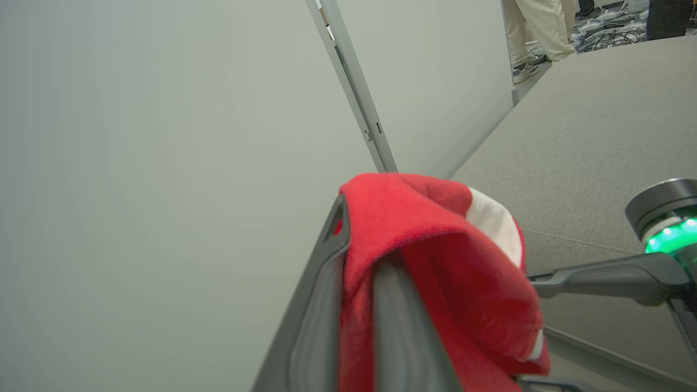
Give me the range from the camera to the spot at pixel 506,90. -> 128.5 centimeters
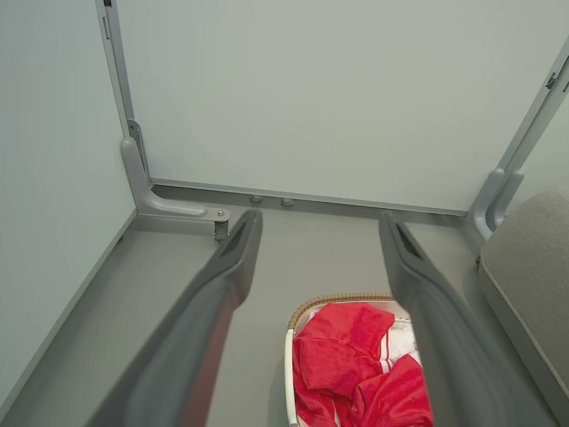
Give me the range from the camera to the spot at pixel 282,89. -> 63.9 centimeters
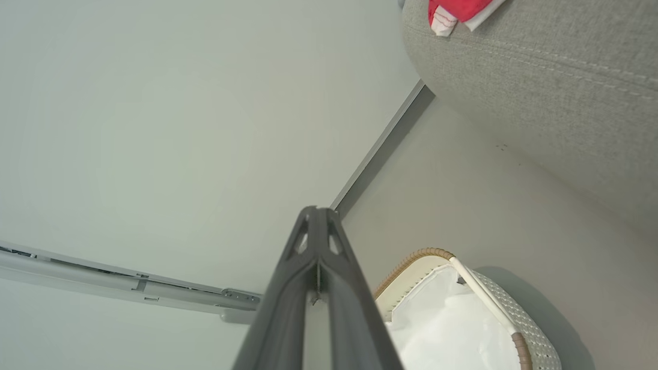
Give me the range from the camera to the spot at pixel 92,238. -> 73.8 centimeters
